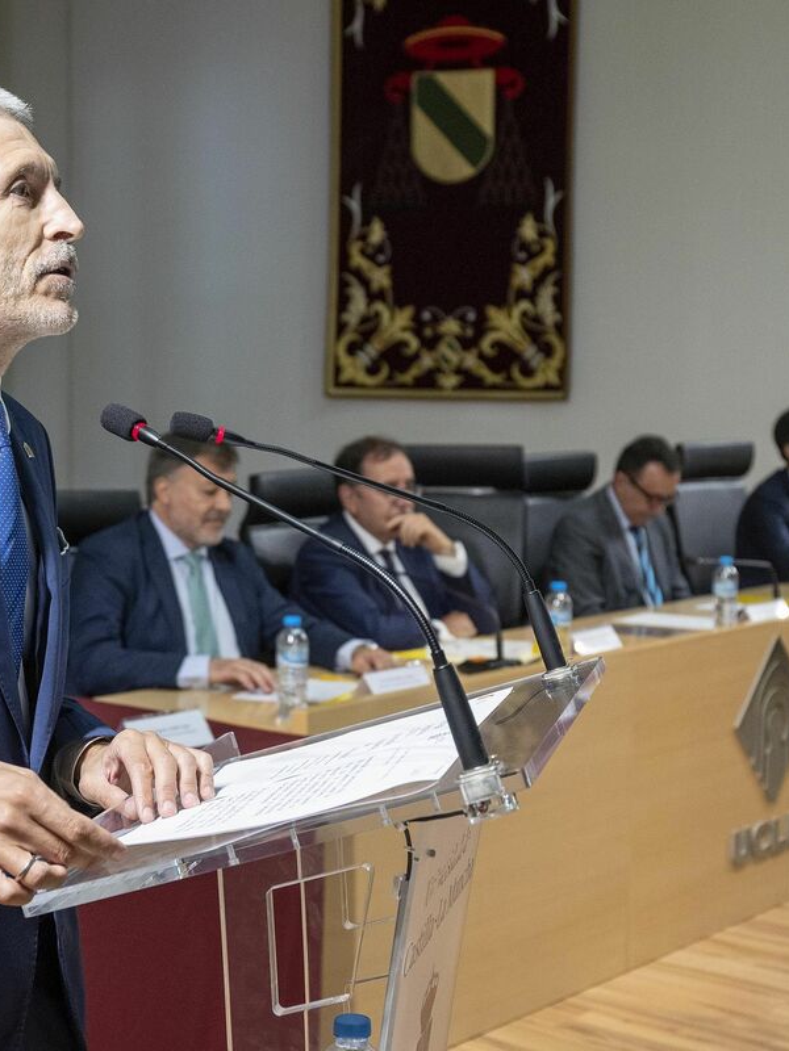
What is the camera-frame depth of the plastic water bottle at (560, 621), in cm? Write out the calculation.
Edge pixels: (554, 579), (570, 656)
True size across the view ≈ 18.2 cm
Size in the image = √((570 − 554)² + (656 − 579)²) = 79 px
Focal length ≈ 1680 px
Distance = focal length × true size / size in the image = 1680 × 18.2 / 79 = 387.0 cm
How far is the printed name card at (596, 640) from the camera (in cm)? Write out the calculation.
Edge pixels: (572, 646), (619, 636)
True size across the view ≈ 10.5 cm
Size in the image = √((619 − 572)² + (646 − 636)²) = 48 px
Distance = focal length × true size / size in the image = 1680 × 10.5 / 48 = 367.5 cm
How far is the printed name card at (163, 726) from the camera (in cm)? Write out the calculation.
Edge pixels: (125, 728), (211, 728)
True size across the view ≈ 14.6 cm
Size in the image = 211 − 125 = 86 px
Distance = focal length × true size / size in the image = 1680 × 14.6 / 86 = 285.2 cm
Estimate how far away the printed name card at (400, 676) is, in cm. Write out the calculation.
Edge pixels: (364, 684), (429, 672)
True size across the view ≈ 13.0 cm
Size in the image = √((429 − 364)² + (684 − 672)²) = 66 px
Distance = focal length × true size / size in the image = 1680 × 13.0 / 66 = 330.9 cm
